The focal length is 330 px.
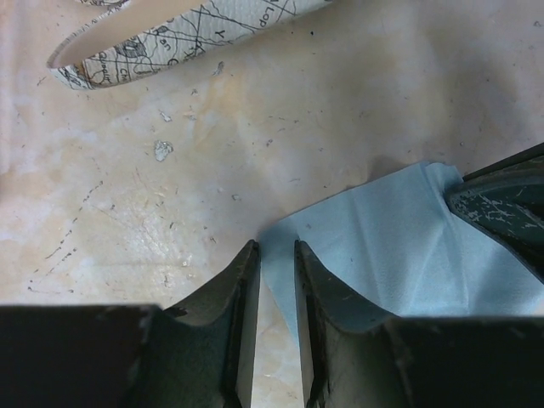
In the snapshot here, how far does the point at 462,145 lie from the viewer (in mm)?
141

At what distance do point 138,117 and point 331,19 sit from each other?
92 millimetres

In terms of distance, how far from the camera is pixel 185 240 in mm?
154

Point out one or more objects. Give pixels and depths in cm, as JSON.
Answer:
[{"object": "patterned case", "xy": [170, 38], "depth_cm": 9.0}, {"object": "counter", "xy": [357, 93], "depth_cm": 14.0}]

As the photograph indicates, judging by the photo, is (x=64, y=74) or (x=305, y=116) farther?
(x=305, y=116)

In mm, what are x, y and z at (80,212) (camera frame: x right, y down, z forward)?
(-92, 4, 154)

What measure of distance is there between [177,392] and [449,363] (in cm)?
3.0

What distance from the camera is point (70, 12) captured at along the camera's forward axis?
0.140 m

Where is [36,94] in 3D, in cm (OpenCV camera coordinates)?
(-10.7, -4.9, 14.7)

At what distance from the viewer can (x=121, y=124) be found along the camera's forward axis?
14.7 cm

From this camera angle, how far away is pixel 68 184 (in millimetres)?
153

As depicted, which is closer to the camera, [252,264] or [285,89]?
[252,264]

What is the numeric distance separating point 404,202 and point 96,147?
0.140m

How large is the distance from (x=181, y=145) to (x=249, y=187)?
3.5 centimetres

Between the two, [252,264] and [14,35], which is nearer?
[252,264]

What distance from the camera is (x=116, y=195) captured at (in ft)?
0.499

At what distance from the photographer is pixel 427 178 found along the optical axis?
142 millimetres

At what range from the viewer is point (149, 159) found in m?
0.149
